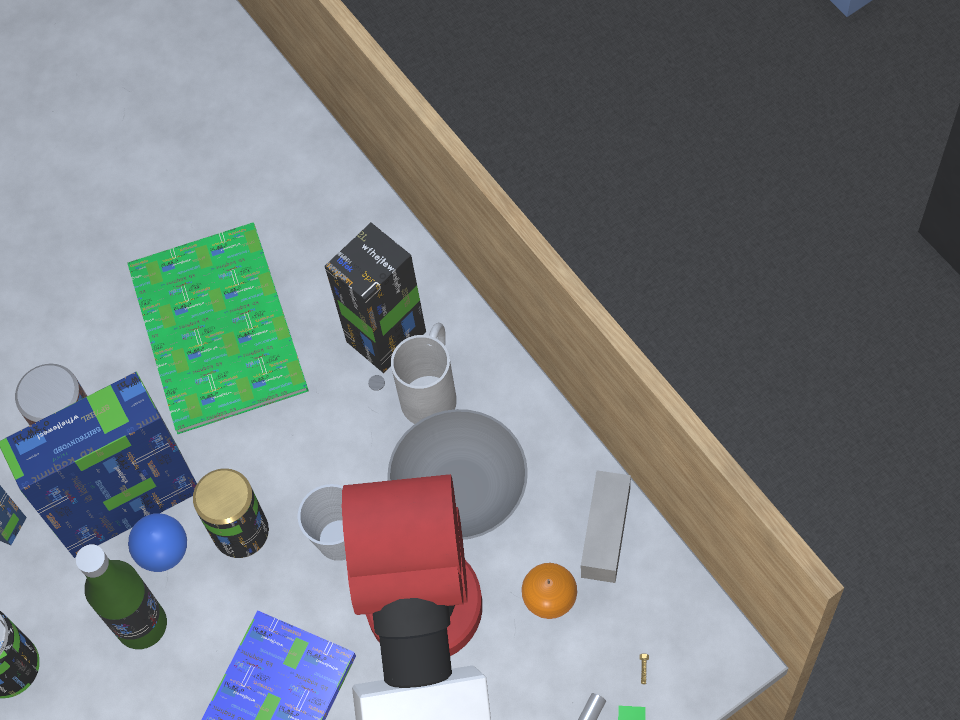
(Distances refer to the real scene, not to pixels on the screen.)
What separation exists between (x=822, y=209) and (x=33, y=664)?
5.242ft

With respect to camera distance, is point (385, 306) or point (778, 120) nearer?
point (385, 306)

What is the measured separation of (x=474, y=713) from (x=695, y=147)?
1525 millimetres

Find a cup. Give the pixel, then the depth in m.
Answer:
(324, 520), 2.116 m

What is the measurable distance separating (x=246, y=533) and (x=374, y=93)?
0.540 meters

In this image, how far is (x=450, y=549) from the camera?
1.794m

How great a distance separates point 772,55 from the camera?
3.212 metres

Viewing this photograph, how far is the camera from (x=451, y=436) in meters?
2.152

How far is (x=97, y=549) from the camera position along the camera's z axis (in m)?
1.888

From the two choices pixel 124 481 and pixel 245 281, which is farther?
pixel 245 281

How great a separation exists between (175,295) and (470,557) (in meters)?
0.498

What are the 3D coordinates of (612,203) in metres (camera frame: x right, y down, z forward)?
(0.224, -0.265, 3.106)

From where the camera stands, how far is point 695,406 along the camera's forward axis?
2940mm

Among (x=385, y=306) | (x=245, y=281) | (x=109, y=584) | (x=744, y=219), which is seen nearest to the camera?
(x=109, y=584)

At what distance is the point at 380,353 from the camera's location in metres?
2.161

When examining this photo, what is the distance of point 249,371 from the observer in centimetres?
220.7

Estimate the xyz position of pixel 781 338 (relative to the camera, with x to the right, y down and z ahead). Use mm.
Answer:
(490, -35, 2982)

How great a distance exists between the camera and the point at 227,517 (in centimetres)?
201.2

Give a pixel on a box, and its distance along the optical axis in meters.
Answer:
(99, 465), 1.976 meters
